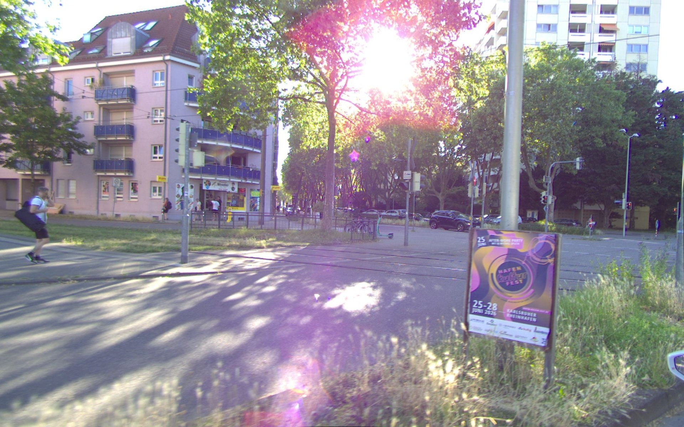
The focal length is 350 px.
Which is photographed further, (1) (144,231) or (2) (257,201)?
(2) (257,201)

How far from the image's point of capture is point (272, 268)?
8.27 meters

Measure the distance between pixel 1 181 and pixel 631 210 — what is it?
80.2 metres

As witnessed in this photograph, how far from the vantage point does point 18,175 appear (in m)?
31.6

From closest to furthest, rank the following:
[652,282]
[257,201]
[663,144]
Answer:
[652,282]
[257,201]
[663,144]

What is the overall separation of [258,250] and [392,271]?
4703mm

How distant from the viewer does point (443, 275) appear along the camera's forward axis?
8.22m

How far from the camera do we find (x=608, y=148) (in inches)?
1630

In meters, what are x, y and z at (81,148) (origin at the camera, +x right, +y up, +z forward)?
(-20.53, 5.06, 27.35)

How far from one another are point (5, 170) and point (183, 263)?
36.6m

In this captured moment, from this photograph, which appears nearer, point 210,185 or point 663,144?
point 210,185

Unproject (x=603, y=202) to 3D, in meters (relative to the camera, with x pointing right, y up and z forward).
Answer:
(34.26, 1.76, 46.40)

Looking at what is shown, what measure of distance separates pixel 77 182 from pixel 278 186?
16.7m

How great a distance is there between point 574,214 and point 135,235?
201 feet

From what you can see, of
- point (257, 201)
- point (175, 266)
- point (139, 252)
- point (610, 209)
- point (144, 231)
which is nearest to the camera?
point (175, 266)

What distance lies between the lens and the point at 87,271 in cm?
690

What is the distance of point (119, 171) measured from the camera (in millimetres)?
27767

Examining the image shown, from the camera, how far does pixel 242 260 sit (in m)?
9.14

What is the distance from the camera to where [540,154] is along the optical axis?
1686 inches

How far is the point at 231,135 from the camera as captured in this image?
29299 millimetres

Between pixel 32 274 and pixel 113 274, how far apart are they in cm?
126

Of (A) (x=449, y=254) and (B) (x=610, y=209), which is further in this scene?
(B) (x=610, y=209)

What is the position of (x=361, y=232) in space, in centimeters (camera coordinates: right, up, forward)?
(81, -74, 1692)
